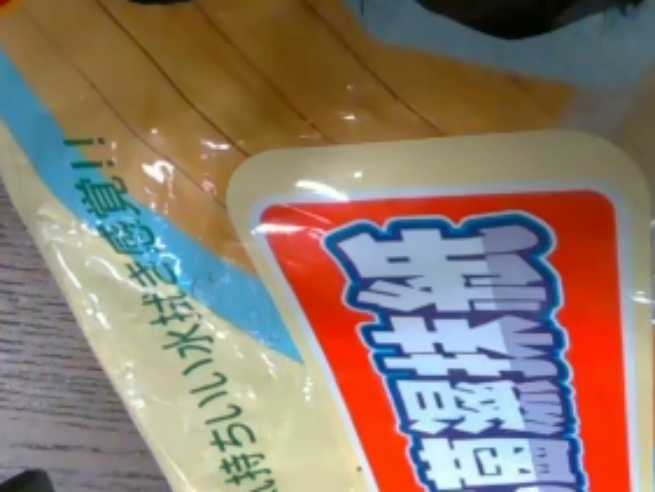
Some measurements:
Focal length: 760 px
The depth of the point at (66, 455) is eighteen centimetres.
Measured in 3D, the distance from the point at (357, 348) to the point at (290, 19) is five centimetres.
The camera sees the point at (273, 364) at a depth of twelve centimetres.
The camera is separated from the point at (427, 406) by twelve centimetres.
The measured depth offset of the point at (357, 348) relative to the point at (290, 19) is three centimetres.
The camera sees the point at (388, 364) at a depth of eleven centimetres.
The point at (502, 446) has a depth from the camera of twelve centimetres.
